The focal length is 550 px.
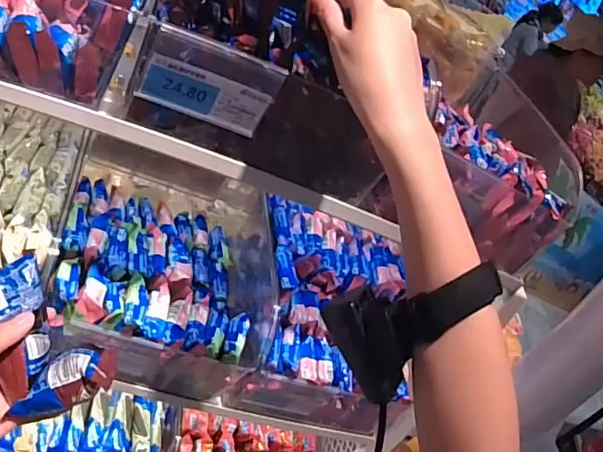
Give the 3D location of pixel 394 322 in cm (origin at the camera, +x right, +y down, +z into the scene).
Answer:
(5.6, 5.5, 31.5)

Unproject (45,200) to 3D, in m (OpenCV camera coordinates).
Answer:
(-0.262, -0.027, 0.518)

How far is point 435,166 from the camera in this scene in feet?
1.072

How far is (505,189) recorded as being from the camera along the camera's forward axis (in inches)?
20.80

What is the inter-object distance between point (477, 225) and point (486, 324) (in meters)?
0.263

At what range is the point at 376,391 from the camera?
12.98 inches

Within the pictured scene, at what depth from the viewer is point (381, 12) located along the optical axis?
0.336 metres

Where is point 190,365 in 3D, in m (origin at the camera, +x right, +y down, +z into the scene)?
(-0.116, 0.151, 0.574)

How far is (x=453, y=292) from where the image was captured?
302 millimetres

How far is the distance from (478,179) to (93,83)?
36.0 cm

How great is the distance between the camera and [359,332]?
0.321 meters

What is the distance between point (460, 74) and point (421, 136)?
516 mm

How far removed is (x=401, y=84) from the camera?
329 millimetres

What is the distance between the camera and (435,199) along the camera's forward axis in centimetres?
31.6

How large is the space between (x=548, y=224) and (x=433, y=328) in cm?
33.9

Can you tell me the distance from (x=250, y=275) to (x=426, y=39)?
41.4 centimetres

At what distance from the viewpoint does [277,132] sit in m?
0.446
